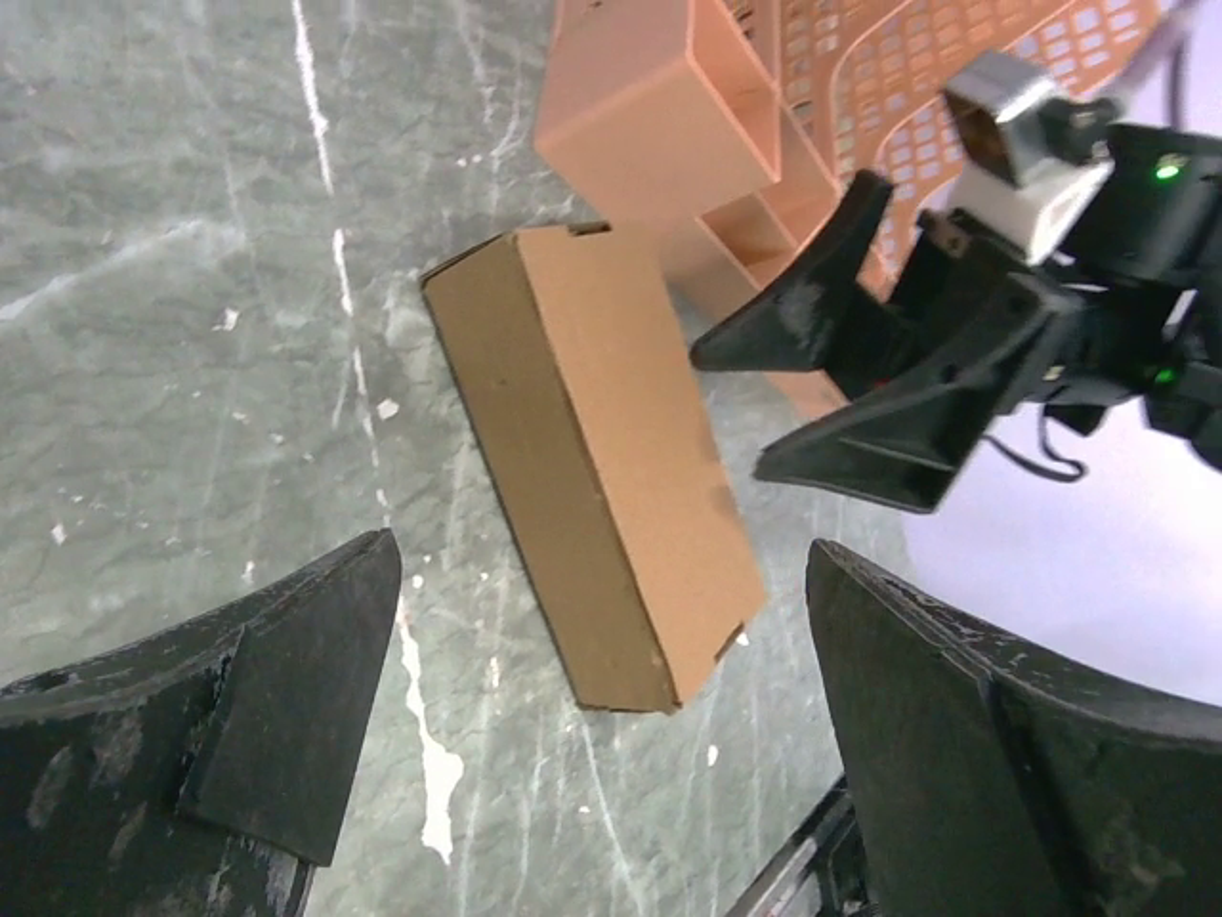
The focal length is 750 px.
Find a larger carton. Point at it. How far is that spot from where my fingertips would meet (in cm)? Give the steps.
Where the fingertips would meet: at (615, 558), depth ≈ 14.9 cm
Larger carton: at (562, 339), depth ≈ 25.7 cm
Ahead = object depth - fingertip depth = 25.7 - 14.9 = 10.8 cm
Right of the fingertips ≈ -1.7 cm
Down from the fingertips ≈ -6.1 cm
Straight-line distance = √(ahead² + right² + down²) = √(10.8² + (-1.7)² + (-6.1)²) = 12.5 cm
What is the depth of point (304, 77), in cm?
25.6
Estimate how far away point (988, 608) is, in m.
0.736
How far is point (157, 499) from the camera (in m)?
0.193
